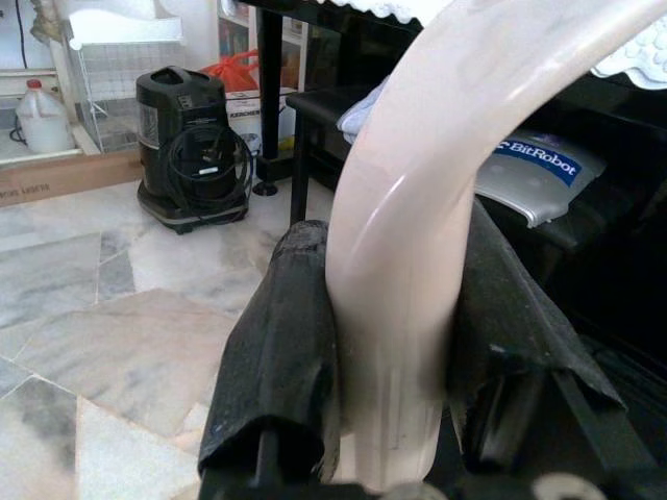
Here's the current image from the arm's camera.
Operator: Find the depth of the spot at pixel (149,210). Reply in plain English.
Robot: The spot at pixel (149,210) is at a depth of 120.7 cm.
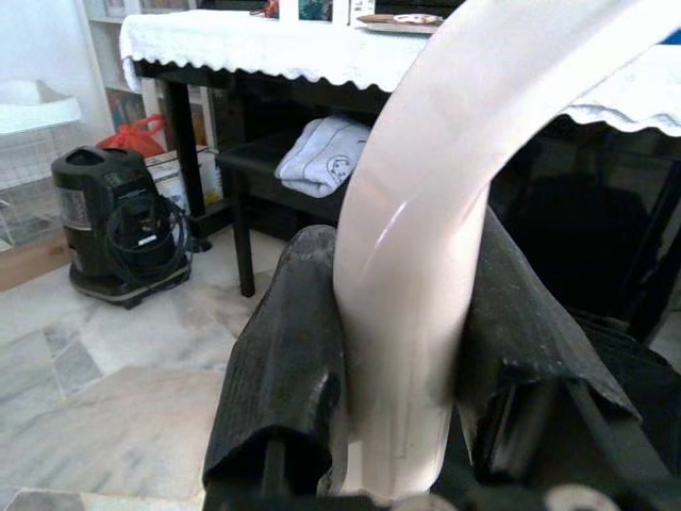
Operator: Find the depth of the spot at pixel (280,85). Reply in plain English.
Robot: The spot at pixel (280,85) is at a depth of 98.7 cm.
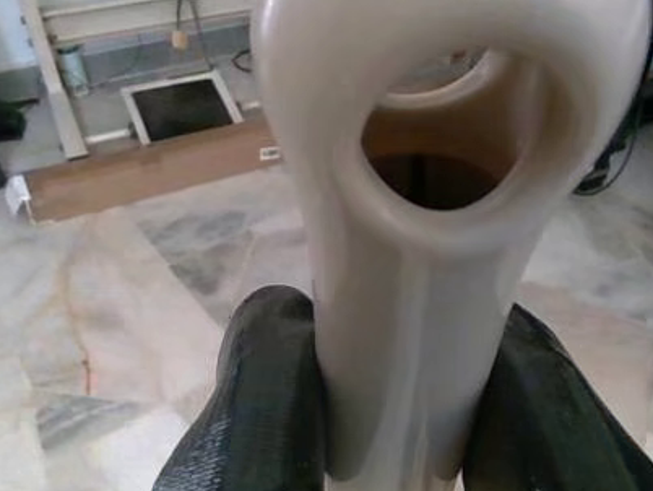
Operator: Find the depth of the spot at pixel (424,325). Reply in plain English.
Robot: The spot at pixel (424,325) is at a depth of 6.4 cm.
